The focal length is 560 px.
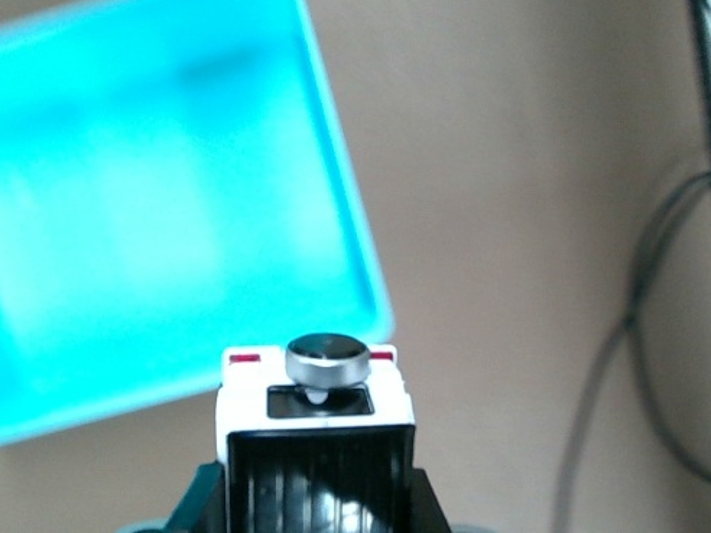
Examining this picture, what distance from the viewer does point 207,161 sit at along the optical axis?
411 mm

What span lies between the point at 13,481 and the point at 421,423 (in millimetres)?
323

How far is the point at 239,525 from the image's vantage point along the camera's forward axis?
0.129m

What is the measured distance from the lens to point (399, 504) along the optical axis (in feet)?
0.435

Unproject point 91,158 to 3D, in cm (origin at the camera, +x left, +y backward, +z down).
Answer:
(19.6, -41.6, -8.0)

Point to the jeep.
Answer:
(315,421)

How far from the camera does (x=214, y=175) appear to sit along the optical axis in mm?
412

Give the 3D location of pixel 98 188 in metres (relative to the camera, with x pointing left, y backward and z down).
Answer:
(0.191, -0.418, -0.058)

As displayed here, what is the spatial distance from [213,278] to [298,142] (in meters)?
0.117

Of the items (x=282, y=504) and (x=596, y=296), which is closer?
(x=282, y=504)

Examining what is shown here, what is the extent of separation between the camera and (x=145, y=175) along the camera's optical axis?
415mm

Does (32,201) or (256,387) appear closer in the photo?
(256,387)

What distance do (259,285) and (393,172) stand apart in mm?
128

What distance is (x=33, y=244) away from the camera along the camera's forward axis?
42.3 cm

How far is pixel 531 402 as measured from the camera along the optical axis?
421mm

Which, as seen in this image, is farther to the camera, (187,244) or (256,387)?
(187,244)

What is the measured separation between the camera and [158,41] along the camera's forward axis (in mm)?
372

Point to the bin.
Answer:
[322, 146]

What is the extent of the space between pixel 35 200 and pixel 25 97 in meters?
0.075
